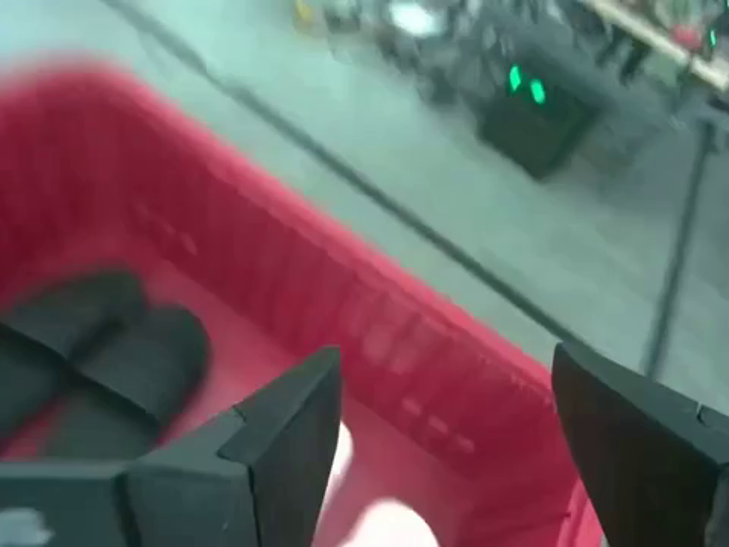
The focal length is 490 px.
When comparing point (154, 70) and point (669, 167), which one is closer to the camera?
point (154, 70)

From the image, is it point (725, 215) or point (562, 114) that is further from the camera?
point (725, 215)

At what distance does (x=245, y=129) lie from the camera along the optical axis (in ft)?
7.772

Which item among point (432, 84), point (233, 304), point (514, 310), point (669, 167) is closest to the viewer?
point (233, 304)

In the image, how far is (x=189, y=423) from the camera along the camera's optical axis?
0.492m

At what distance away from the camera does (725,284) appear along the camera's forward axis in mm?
2895

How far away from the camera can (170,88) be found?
7.768ft

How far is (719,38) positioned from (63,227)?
3.421 m

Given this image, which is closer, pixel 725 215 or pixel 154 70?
pixel 154 70

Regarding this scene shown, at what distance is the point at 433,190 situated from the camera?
8.288 feet

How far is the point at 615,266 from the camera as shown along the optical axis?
264.5cm

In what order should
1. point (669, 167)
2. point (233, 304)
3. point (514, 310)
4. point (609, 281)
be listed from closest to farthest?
point (233, 304)
point (514, 310)
point (609, 281)
point (669, 167)

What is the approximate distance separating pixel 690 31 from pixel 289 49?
7.389ft

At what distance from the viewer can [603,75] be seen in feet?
8.869

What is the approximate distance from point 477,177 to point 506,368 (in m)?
2.477

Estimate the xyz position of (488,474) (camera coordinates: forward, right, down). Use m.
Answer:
(0.482, 0.124, 0.201)

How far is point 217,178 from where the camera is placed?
1.454 feet

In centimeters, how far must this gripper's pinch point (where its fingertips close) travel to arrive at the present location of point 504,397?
33.8

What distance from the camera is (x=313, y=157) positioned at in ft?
7.884

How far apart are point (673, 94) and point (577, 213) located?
2.754 feet

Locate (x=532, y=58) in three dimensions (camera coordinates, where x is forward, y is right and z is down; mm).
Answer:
(2652, 929, -1187)

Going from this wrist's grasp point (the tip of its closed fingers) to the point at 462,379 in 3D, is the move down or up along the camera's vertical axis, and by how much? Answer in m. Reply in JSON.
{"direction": "down", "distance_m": 0.075}

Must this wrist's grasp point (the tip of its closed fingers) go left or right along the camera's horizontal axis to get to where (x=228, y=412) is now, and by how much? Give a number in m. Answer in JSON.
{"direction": "left", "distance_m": 0.039}

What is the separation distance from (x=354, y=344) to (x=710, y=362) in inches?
104.24

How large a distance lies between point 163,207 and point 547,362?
1.877m

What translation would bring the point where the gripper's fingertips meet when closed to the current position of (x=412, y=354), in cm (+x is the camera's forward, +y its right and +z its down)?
(34.2, 2.6, 5.5)

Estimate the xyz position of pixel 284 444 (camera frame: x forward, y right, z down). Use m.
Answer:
(0.068, -0.011, 0.023)
